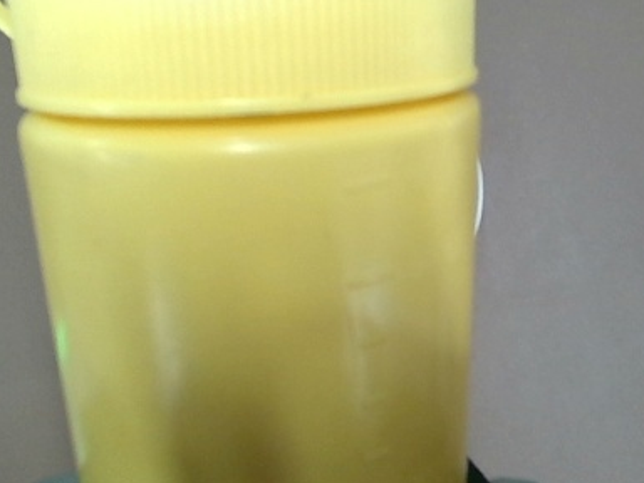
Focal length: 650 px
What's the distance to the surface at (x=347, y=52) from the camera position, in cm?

6.8 cm.

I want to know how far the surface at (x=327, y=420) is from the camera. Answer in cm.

It's 8.0 cm away.

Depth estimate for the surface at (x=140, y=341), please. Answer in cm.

7.6 cm.

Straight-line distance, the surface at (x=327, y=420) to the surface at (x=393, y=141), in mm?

They're about 34 mm apart.

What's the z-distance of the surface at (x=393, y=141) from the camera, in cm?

It's about 7.3 cm away.

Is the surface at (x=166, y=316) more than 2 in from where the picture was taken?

yep

